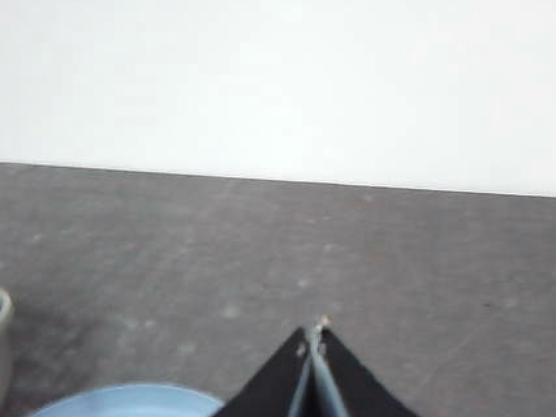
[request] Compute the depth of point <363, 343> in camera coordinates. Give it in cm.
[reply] 51.3cm
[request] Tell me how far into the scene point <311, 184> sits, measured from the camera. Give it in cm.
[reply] 83.3cm
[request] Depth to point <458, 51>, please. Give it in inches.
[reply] 29.0in
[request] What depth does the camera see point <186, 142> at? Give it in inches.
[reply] 33.9in
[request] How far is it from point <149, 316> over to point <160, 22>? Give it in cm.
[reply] 42.2cm
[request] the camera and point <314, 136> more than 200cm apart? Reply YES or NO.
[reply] NO
